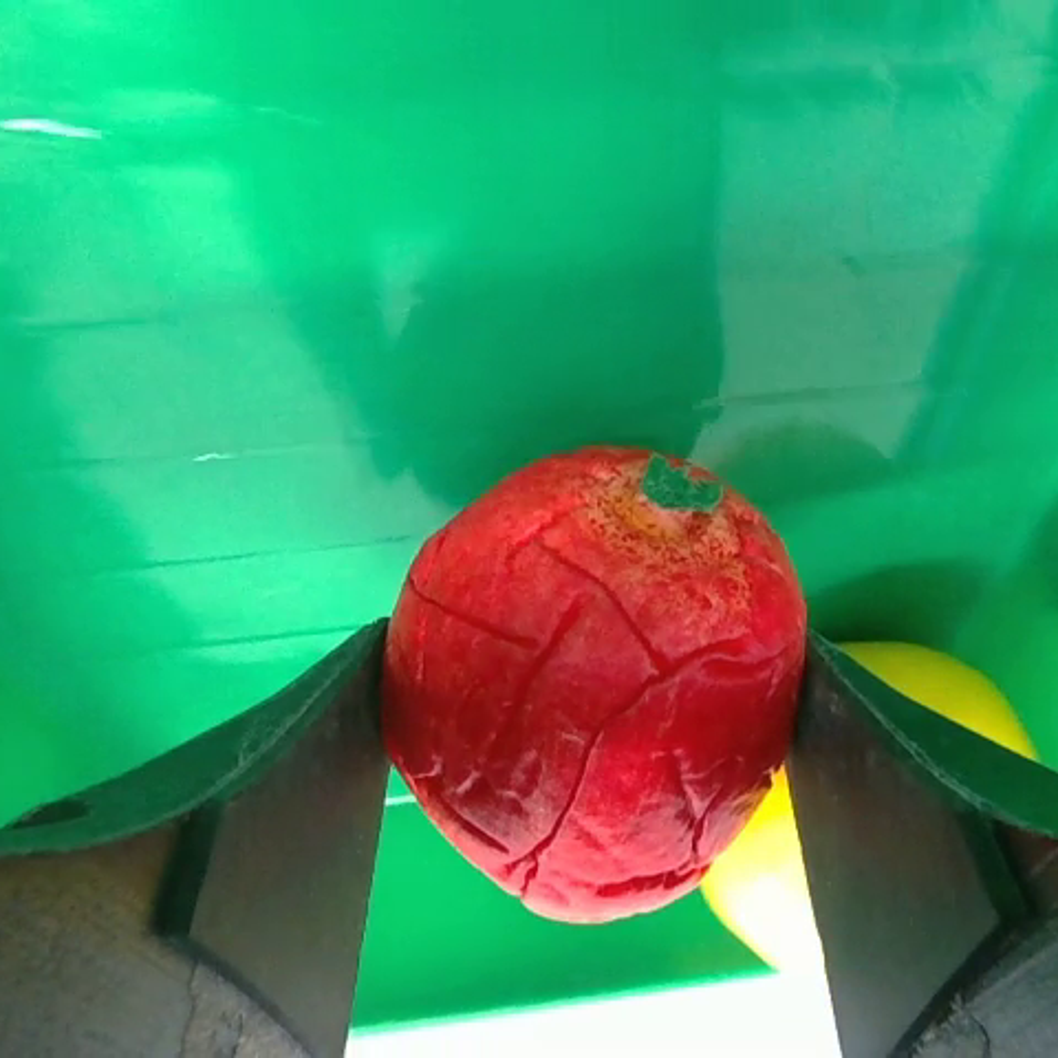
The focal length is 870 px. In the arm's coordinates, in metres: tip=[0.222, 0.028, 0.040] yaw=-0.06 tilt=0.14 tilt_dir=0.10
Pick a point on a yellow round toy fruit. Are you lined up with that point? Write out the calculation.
Yellow round toy fruit: at (752, 887)
Going straight down, the gripper lands at: (588, 651)
Offset right in the picture ≈ 0.029 m
Offset up in the picture ≈ -0.056 m
Picture right, in the arm's axes = (cos(yaw), sin(yaw)) = (cos(-0.06), sin(-0.06)) = (0.998, -0.060)
Picture up, in the arm's axes = (-sin(yaw), cos(yaw)) = (0.060, 0.998)
Move = offset right × picture right + offset up × picture up = 0.029 × (0.998, -0.060) + (-0.056) × (0.060, 0.998) = (0.026, -0.058) m
Target = tip + move = (0.222, 0.028) + (0.026, -0.058) = (0.248, -0.030) m
Distance to move = √(0.026² + (-0.058)²) = 0.064 m
Lined up (within 0.02 m)? 0.064 ≥ 0.02, so no
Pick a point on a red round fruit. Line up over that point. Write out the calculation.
Red round fruit: at (596, 649)
Going straight down, the gripper lands at: (588, 651)
Offset right in the picture ≈ -0.002 m
Offset up in the picture ≈ 0.030 m
Picture right, in the arm's axes = (cos(yaw), sin(yaw)) = (cos(-0.06), sin(-0.06)) = (0.998, -0.060)
Picture up, in the arm's axes = (-sin(yaw), cos(yaw)) = (0.060, 0.998)
Move = offset right × picture right + offset up × picture up = -0.002 × (0.998, -0.060) + 0.030 × (0.060, 0.998) = (0.000, 0.030) m
Target = tip + move = (0.222, 0.028) + (0.000, 0.030) = (0.222, 0.058) m
Distance to move = √(0.000² + 0.030²) = 0.030 m
Lined up before moving (within 0.02 m)? 0.030 ≥ 0.02, so no
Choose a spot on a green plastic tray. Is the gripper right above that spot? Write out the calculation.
Green plastic tray: at (263, 276)
Going straight down, the gripper lands at: (588, 651)
Offset right in the picture ≈ -0.042 m
Offset up in the picture ≈ 0.059 m
Picture right, in the arm's axes = (cos(yaw), sin(yaw)) = (cos(-0.06), sin(-0.06)) = (0.998, -0.060)
Picture up, in the arm's axes = (-sin(yaw), cos(yaw)) = (0.060, 0.998)
Move = offset right × picture right + offset up × picture up = -0.042 × (0.998, -0.060) + 0.059 × (0.060, 0.998) = (-0.038, 0.061) m
Target = tip + move = (0.222, 0.028) + (-0.038, 0.061) = (0.184, 0.089) m
Distance to move = √((-0.038)² + 0.061²) = 0.072 m
Lined up (within 0.02 m)? 0.072 ≥ 0.02, so no
